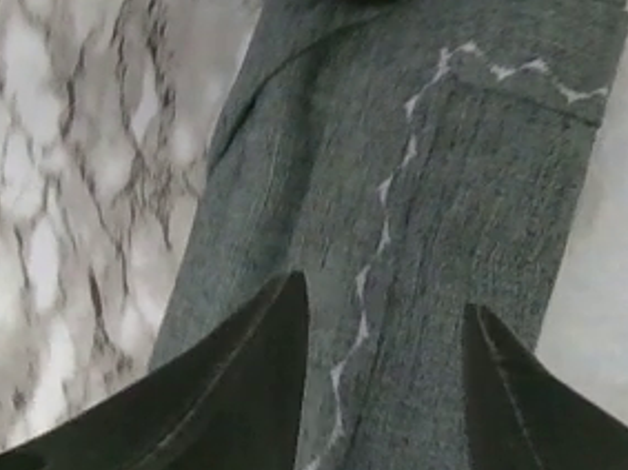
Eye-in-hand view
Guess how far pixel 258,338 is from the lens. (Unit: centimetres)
12.7 centimetres
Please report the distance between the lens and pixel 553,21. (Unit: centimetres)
18.4 centimetres
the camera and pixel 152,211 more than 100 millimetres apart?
Yes
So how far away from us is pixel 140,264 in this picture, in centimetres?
22.8 centimetres
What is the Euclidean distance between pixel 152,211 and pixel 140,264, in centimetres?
1.4 centimetres
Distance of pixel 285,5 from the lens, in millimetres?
212 millimetres
